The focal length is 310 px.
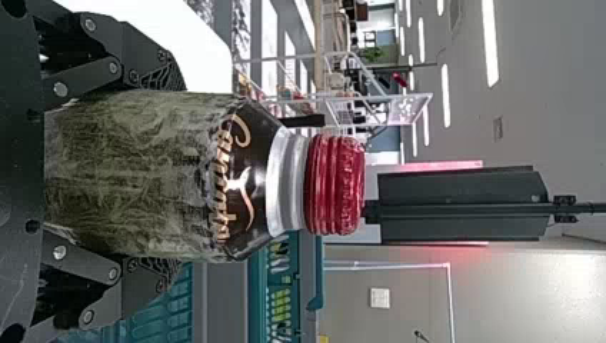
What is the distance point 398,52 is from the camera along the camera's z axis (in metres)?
6.134

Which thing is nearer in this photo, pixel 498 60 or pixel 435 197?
pixel 435 197

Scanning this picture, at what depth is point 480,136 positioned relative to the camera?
14.111ft

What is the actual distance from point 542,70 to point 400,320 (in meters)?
2.867

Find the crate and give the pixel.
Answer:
(170, 306)

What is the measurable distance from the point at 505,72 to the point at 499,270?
2.818 m

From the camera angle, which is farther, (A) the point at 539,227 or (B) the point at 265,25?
(B) the point at 265,25

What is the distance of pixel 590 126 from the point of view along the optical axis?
2465 mm

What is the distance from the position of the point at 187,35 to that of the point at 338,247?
75.49 inches

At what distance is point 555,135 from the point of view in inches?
112.39

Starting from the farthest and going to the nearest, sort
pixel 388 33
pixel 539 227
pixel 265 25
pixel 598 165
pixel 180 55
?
1. pixel 388 33
2. pixel 265 25
3. pixel 598 165
4. pixel 539 227
5. pixel 180 55

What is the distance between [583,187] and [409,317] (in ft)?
5.886

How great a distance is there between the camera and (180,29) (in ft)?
1.844

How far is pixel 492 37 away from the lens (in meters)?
4.087

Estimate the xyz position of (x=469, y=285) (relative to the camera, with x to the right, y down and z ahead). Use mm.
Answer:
(1105, 764, 2041)

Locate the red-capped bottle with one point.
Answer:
[143,175]

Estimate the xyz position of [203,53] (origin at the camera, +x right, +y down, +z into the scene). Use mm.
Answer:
(-210, -247, 651)

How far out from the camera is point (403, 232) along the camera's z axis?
4.899ft

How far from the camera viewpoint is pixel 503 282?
6.557ft
